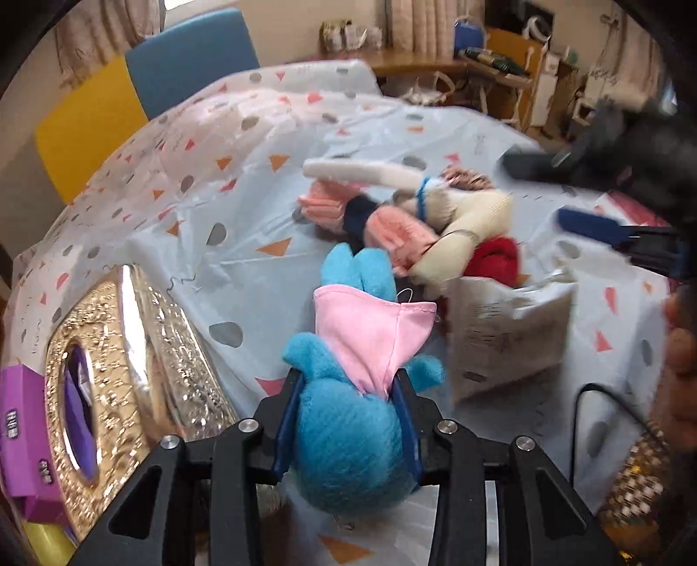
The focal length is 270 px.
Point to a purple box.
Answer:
[26, 418]

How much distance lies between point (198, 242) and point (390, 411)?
0.264m

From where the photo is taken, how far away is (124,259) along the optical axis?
26.1cm

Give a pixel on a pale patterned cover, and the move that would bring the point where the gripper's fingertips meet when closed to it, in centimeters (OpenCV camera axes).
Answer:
(218, 183), offset (-17.7, -20.3, 18.6)

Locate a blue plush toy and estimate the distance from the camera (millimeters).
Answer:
(349, 440), 86 millimeters

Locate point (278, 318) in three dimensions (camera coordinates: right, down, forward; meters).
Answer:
(-0.054, 0.012, 0.210)

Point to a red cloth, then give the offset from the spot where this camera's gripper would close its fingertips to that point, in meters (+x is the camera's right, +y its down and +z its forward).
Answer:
[497,257], offset (0.117, -0.071, 0.050)

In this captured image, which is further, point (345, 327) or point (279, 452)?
point (345, 327)

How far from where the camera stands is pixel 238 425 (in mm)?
73

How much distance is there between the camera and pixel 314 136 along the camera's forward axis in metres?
0.326

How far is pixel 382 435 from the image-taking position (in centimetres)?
8.8

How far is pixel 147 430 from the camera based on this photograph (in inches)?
3.03

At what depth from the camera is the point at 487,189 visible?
9.45 inches

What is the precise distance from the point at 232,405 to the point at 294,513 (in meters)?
0.088

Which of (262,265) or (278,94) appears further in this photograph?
(278,94)

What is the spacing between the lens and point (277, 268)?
0.236 m

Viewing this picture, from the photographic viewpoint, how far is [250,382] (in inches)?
7.09

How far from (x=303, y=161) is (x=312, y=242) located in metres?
0.142

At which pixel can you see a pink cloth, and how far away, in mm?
(370, 335), 122 mm

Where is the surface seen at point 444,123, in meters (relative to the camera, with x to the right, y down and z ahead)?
(0.166, -0.305, 0.354)

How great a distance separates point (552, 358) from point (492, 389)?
51 millimetres

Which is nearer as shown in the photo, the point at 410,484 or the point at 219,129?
the point at 410,484

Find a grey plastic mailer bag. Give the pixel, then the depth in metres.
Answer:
(510, 331), 0.134 metres
